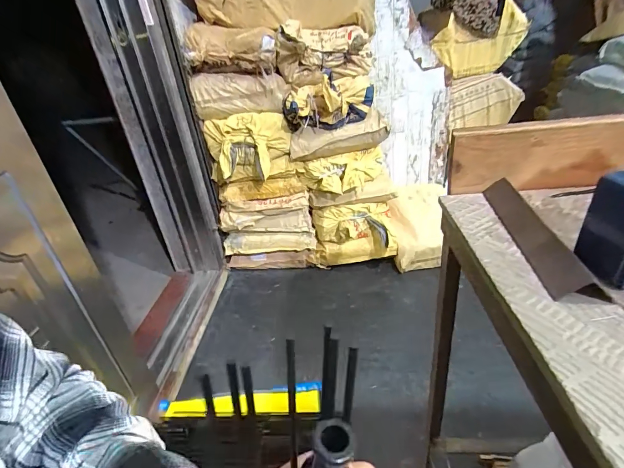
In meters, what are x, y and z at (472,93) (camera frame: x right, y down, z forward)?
(0.961, -0.841, 2.061)

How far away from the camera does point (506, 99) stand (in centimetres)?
209.2

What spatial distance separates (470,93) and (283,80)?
4.101ft

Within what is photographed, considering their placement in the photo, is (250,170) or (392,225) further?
(392,225)

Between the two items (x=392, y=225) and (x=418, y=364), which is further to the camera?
(x=392, y=225)

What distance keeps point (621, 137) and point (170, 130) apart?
64.97 inches

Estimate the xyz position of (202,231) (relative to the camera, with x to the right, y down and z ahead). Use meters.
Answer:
(-0.582, -0.016, 1.828)

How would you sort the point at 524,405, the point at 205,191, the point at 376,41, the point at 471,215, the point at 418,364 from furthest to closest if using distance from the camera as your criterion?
the point at 376,41 → the point at 205,191 → the point at 418,364 → the point at 524,405 → the point at 471,215

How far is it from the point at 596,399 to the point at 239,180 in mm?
1562

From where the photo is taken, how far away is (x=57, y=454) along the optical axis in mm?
223

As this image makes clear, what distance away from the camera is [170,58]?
4.809ft

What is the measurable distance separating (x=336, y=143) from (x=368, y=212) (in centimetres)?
39.5

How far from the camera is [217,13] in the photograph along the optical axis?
5.133ft

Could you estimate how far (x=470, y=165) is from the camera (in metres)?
0.506

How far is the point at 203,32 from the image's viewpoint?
1569mm

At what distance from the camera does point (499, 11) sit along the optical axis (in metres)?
1.872

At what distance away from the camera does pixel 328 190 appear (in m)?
1.640

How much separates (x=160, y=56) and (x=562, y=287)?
166.2cm

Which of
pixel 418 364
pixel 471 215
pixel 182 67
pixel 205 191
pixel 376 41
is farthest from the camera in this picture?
pixel 376 41

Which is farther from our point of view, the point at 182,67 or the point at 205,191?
the point at 205,191

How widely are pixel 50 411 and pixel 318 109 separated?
136.2 cm

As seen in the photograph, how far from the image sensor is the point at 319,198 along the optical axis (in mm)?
1682

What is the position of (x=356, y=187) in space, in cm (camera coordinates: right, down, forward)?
(20.9, -21.8, 162.0)
